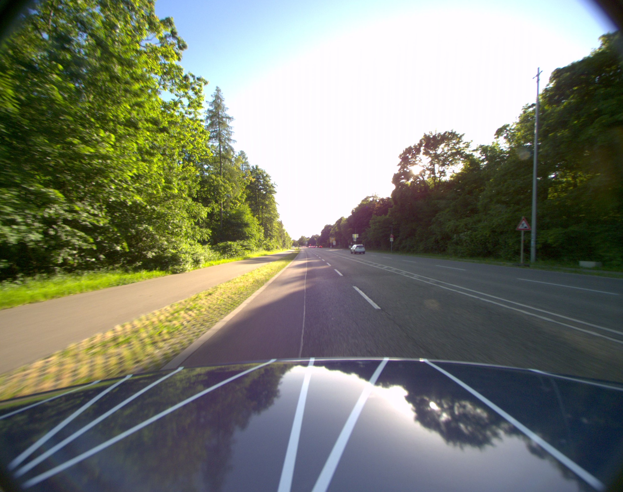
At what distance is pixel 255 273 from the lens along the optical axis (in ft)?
43.5

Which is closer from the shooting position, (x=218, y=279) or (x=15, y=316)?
(x=15, y=316)

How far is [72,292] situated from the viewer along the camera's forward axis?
7.29 metres

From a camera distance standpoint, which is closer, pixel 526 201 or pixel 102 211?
pixel 102 211

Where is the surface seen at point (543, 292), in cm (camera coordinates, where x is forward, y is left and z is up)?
(709, -748, -143)

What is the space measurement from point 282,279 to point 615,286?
41.8ft

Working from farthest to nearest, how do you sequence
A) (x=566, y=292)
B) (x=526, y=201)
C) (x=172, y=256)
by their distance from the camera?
1. (x=526, y=201)
2. (x=172, y=256)
3. (x=566, y=292)

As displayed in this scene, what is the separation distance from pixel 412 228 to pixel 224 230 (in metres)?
30.7

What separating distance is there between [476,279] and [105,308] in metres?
13.6

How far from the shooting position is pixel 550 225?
1605 centimetres

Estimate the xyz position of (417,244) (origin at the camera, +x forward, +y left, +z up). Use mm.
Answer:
(35327, -16896, 603)

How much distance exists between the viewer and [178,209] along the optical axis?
15561 mm

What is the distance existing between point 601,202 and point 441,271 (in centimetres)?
1017

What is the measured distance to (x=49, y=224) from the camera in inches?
280

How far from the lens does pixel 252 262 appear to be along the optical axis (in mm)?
22898

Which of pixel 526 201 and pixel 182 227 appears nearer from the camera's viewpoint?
pixel 182 227

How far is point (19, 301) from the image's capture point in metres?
6.00

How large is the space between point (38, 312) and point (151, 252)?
26.6 ft

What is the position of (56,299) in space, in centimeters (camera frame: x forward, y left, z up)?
(684, 800, -159)

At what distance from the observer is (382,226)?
46.4 metres

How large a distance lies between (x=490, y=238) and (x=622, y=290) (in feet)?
48.1

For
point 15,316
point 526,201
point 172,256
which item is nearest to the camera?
point 15,316

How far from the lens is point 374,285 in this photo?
29.1ft
